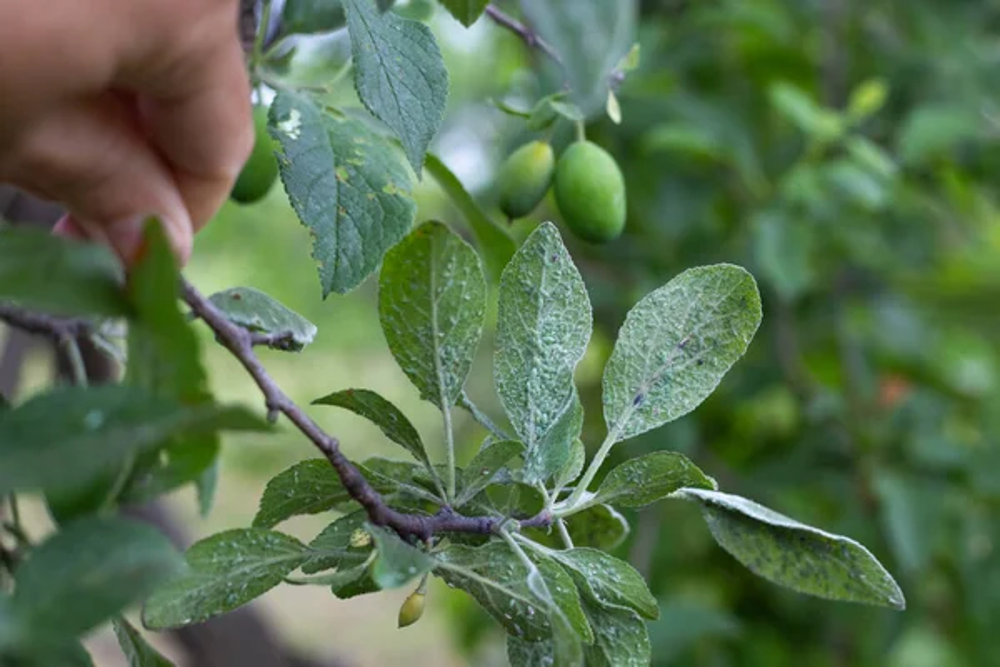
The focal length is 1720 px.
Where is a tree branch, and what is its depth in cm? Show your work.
Location: (332, 444)
Edge pixels: (182, 297), (485, 534)
Span in the image = √((485 − 182)² + (534 − 297)²) = 385 px
Real span ≈ 8.5 cm
Depth = focal length × real span / span in the image = 1720 × 8.5 / 385 = 38.0 cm
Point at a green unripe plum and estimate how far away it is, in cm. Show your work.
Location: (590, 192)
Edge pixels: (577, 142), (602, 242)
Span in the image = √((602 − 577)² + (242 − 142)²) = 103 px
Real span ≈ 2.9 cm
Depth = focal length × real span / span in the image = 1720 × 2.9 / 103 = 48.4 cm
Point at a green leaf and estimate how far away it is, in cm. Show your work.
Location: (540, 349)
Edge pixels: (540, 225), (540, 479)
Span in the image = 479 − 225 = 254 px
Real span ≈ 5.9 cm
Depth = focal length × real span / span in the image = 1720 × 5.9 / 254 = 40.0 cm
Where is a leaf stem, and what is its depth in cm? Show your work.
Location: (449, 452)
Edge pixels: (447, 406), (450, 502)
Span in the image = √((450 − 447)² + (502 − 406)²) = 96 px
Real span ≈ 2.2 cm
Depth = focal length × real span / span in the image = 1720 × 2.2 / 96 = 39.4 cm
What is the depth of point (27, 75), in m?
0.32
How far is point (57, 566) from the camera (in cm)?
31.0
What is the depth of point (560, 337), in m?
0.40
